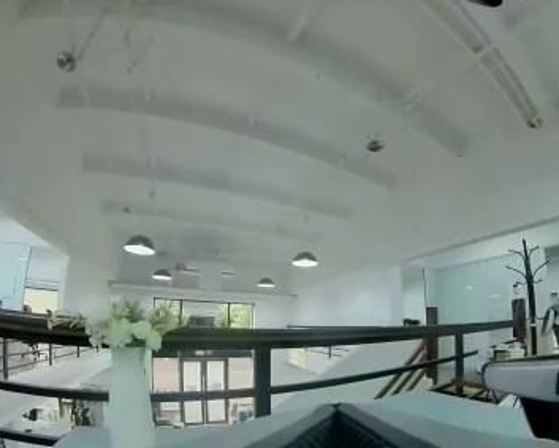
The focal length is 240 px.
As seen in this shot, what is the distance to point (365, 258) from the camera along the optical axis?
5.06 meters

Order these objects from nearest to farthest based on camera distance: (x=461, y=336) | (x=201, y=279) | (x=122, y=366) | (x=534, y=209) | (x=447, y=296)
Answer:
(x=122, y=366)
(x=461, y=336)
(x=534, y=209)
(x=447, y=296)
(x=201, y=279)

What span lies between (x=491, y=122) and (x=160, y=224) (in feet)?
22.20

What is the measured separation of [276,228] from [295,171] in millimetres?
2089

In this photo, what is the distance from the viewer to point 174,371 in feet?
21.34

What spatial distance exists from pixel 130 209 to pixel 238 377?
595.9cm

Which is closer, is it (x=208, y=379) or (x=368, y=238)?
(x=368, y=238)

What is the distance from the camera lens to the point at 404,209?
4279 millimetres

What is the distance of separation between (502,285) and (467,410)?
4.94m

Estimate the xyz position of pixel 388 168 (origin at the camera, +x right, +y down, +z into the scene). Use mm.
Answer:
(1959, -1104, 4208)

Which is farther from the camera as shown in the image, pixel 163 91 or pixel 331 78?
pixel 163 91

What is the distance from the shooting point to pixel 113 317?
15.33 inches

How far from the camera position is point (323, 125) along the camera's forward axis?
359.8 cm

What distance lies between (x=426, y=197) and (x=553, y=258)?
2.93m

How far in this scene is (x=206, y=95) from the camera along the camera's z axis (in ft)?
10.75

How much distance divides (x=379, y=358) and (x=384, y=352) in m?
0.14

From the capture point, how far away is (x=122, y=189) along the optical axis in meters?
4.77

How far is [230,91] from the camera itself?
319.6cm

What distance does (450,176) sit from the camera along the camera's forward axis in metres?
3.40

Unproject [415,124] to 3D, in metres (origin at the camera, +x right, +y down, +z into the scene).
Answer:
(1.706, -1.416, 2.859)

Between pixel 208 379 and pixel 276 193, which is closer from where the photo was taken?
pixel 276 193

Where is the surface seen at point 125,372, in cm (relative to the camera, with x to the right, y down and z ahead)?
(-31.6, 26.4, 38.3)

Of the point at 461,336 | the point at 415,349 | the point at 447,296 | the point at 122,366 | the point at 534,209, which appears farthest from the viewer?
the point at 447,296
